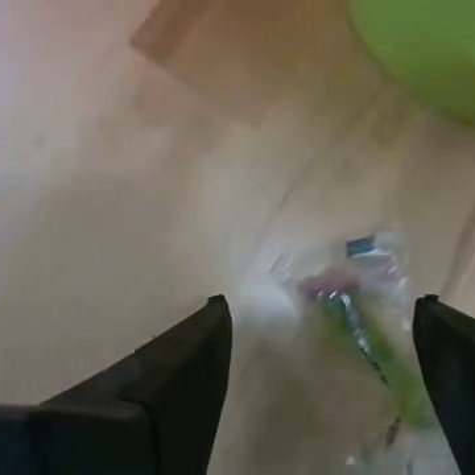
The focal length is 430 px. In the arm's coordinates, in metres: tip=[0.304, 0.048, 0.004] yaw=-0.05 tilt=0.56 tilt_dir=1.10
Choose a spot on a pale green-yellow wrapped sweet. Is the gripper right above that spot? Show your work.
Pale green-yellow wrapped sweet: pixel (355, 310)
Where the gripper would land: (309, 315)
Offset right in the image ~ 0.014 m
Offset up in the image ~ 0.001 m
Image right, in the arm's axes = (cos(yaw), sin(yaw)) = (cos(-0.05), sin(-0.05)) = (0.999, -0.050)
Image up, in the arm's axes = (-sin(yaw), cos(yaw)) = (0.050, 0.999)
Move = offset right * image right + offset up * image up = 0.014 * (0.999, -0.050) + 0.001 * (0.050, 0.999) = (0.014, 0.000) m
Target = tip + move = (0.304, 0.048) + (0.014, 0.000) = (0.318, 0.048) m
Distance to move = sqrt(0.014**2 + 0.000**2) = 0.014 m
Lined up (within 0.02 m)? 0.014 < 0.02, so yes
